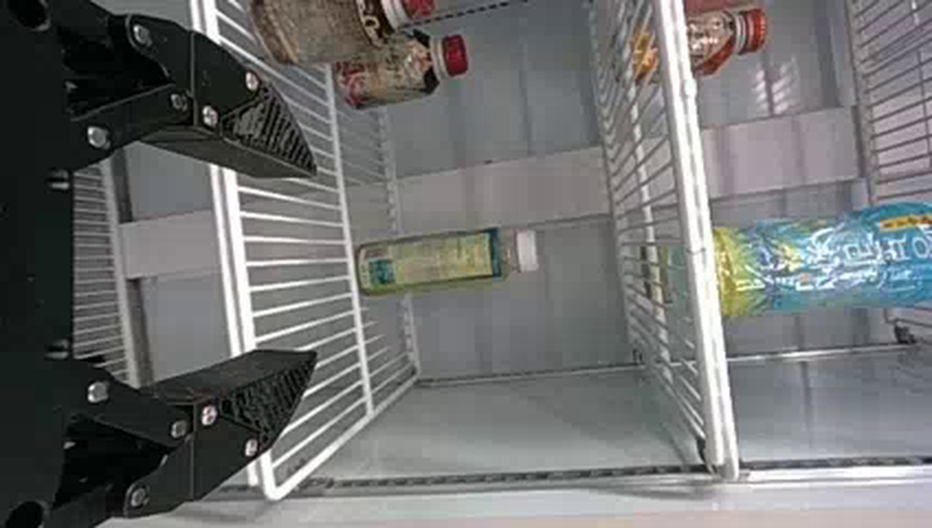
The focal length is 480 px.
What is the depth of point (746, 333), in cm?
57.5
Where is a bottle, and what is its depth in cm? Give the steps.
Position in the image: (471, 258)
Endpoints: (356, 270), (537, 251)
Apparent size = √((537 − 356)² + (270 − 251)²) = 182 px
True size ≈ 17.9 cm
Depth = focal length × true size ÷ apparent size = 480 × 17.9 ÷ 182 = 47.2 cm
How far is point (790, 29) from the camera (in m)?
0.57
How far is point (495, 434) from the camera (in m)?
0.42
